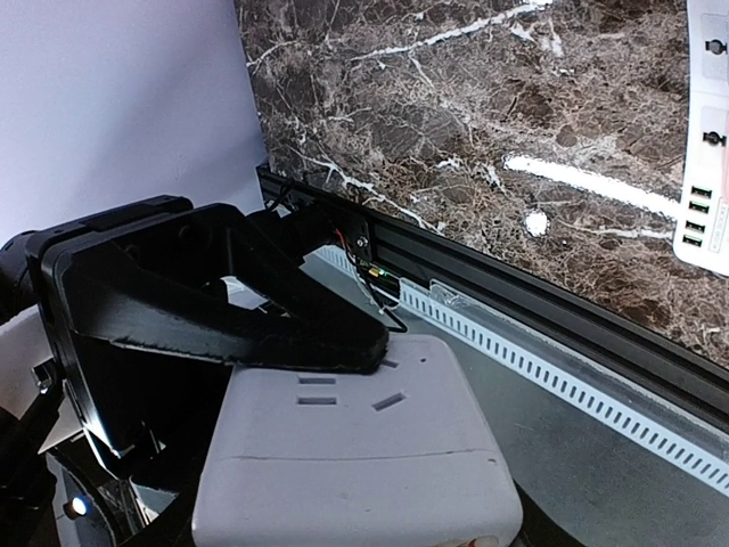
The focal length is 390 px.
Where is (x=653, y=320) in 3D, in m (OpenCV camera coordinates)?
(0.231, 0.036, 0.239)

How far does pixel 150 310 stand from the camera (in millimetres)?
79

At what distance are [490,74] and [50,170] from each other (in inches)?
23.42

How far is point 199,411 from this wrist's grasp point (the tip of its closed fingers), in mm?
73

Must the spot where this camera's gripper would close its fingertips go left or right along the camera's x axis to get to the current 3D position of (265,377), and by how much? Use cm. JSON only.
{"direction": "left", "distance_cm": 1.9}

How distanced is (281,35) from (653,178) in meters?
0.449

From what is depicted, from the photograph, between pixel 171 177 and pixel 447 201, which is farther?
pixel 171 177

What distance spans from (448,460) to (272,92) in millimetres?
564

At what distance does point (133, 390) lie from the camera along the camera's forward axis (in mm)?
104

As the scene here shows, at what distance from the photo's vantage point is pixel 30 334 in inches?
3.72

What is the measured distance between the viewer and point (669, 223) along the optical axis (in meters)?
0.202

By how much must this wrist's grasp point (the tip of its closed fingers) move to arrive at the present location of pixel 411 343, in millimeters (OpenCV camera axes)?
(14, -35, 0)

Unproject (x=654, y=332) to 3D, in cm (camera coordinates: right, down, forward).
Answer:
(23.7, 4.6, 24.2)

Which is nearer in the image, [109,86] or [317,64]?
[317,64]

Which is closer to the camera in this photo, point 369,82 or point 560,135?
point 560,135

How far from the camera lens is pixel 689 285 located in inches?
8.02

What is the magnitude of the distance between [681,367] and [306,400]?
31.4 centimetres

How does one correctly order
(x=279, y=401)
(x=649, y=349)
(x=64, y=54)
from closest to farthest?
(x=279, y=401) → (x=649, y=349) → (x=64, y=54)

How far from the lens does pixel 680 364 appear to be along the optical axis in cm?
22.9

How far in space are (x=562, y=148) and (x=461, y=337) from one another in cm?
25.7

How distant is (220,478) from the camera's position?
0.184 feet

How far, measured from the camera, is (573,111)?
0.225 m

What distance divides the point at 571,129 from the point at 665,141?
0.070 meters

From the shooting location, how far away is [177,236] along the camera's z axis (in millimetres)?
109

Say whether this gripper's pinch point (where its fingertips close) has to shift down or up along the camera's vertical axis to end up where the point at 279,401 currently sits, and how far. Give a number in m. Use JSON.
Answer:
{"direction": "up", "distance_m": 0.027}

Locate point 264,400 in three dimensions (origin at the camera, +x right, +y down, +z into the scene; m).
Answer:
(-0.018, 0.025, 0.074)

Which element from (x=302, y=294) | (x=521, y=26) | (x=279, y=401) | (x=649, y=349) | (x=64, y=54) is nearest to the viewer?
(x=279, y=401)
